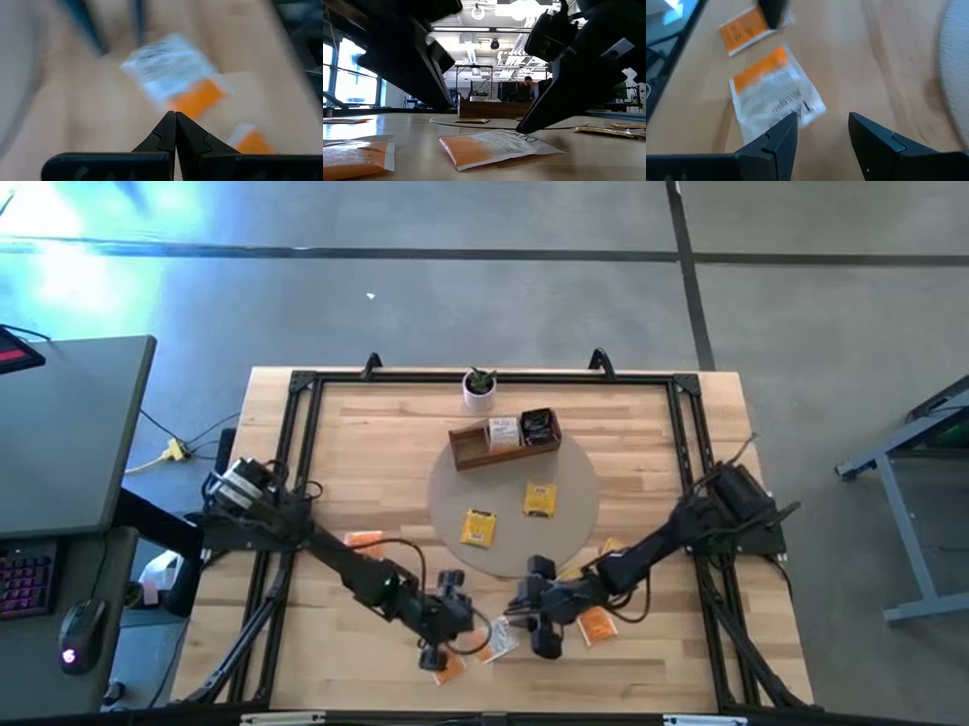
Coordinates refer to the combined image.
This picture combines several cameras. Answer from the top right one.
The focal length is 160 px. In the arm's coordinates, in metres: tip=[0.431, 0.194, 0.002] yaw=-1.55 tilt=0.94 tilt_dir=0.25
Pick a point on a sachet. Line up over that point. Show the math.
Sachet: at (773, 92)
Spot straight below the gripper: (827, 121)
Gap right in the picture ≈ -0.043 m
Gap up in the picture ≈ 0.029 m
Picture right, in the arm's axes = (cos(yaw), sin(yaw)) = (cos(-1.55), sin(-1.55)) = (0.021, -1.000)
Picture up, in the arm's axes = (-sin(yaw), cos(yaw)) = (1.000, 0.021)
Move = gap right · picture right + gap up · picture up = -0.043 · (0.021, -1.000) + 0.029 · (1.000, 0.021) = (0.028, 0.044) m
New position = tip + move = (0.431, 0.194) + (0.028, 0.044) = (0.459, 0.238) m
Length of the move = √(0.028² + 0.044²) = 0.052 m
Already lined up (within 0.02 m)? 0.052 ≥ 0.02, so no
